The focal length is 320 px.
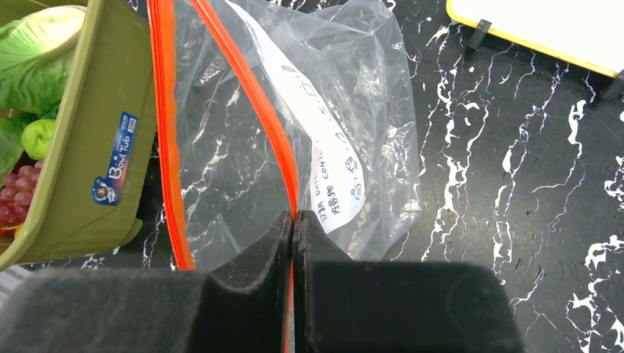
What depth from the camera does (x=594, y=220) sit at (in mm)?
330

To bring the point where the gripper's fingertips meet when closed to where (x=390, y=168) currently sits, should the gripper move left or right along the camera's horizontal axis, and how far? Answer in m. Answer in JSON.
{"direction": "right", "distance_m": 0.104}

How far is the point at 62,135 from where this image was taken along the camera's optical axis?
32.1cm

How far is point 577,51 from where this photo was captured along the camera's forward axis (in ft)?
1.088

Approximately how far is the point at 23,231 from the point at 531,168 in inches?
20.77

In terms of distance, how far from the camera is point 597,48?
1.062 ft

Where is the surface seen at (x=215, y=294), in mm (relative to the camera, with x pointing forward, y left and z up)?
(43, 13, -16)

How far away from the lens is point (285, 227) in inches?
4.86

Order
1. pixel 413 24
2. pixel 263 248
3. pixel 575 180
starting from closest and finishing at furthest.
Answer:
pixel 263 248
pixel 575 180
pixel 413 24

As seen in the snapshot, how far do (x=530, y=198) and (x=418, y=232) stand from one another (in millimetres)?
126

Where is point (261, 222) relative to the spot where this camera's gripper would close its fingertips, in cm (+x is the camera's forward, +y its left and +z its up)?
(27.8, 6.0, -4.0)

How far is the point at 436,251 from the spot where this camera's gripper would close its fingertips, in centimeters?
27.0

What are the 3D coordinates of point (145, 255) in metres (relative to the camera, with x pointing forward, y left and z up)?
(0.462, 0.243, -0.110)

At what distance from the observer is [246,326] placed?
55 millimetres

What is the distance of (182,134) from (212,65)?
113mm

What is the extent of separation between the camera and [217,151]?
1.500ft

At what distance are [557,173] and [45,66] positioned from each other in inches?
25.77

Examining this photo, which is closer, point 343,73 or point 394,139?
point 394,139

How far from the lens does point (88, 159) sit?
0.358 m

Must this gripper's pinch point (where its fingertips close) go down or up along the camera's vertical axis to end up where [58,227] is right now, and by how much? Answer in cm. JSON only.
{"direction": "down", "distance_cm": 3.4}

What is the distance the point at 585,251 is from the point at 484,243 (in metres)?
0.095

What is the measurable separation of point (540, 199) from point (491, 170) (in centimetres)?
5.8

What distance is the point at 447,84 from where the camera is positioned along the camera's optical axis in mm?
396

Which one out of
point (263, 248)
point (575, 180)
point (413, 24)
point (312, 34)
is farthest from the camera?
point (312, 34)

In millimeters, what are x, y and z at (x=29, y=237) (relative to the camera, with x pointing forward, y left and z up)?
(303, 271, -56)

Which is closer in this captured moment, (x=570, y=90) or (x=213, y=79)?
(x=570, y=90)

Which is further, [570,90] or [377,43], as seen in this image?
[377,43]
